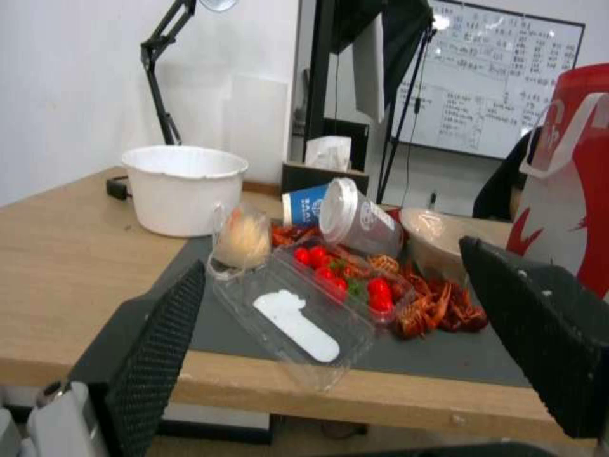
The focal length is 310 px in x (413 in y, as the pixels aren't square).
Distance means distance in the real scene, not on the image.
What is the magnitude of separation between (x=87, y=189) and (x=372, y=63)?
109.2 cm

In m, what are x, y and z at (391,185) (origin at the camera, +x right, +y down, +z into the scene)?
(0.841, -0.361, 3.015)

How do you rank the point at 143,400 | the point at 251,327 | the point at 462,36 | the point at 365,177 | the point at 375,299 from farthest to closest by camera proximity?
1. the point at 462,36
2. the point at 365,177
3. the point at 375,299
4. the point at 251,327
5. the point at 143,400

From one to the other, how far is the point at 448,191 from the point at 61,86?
3.073 meters

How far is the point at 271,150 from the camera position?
83.1cm

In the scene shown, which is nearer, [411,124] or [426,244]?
[426,244]

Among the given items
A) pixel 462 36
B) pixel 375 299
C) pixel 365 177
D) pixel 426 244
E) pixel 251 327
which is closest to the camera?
pixel 251 327

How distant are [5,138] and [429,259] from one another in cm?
111.2

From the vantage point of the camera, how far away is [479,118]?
2.638 m

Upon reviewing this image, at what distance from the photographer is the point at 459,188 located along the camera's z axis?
306.4cm

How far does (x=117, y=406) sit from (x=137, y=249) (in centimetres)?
46.2

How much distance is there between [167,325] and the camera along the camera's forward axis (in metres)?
0.088

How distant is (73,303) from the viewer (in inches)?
13.62

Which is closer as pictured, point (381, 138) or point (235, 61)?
point (235, 61)

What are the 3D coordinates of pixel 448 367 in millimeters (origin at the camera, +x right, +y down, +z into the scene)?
(157, 109, 339)

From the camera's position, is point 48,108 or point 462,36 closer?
point 48,108

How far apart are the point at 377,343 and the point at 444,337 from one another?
0.091 meters

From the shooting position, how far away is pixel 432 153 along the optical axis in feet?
9.712

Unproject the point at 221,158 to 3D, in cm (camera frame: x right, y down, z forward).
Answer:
(-18.3, -12.4, 66.9)

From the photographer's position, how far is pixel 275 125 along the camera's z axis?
2.663ft

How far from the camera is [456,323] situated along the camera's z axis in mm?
395

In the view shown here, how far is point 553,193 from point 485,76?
98.05 inches

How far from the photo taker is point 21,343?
28.5 cm
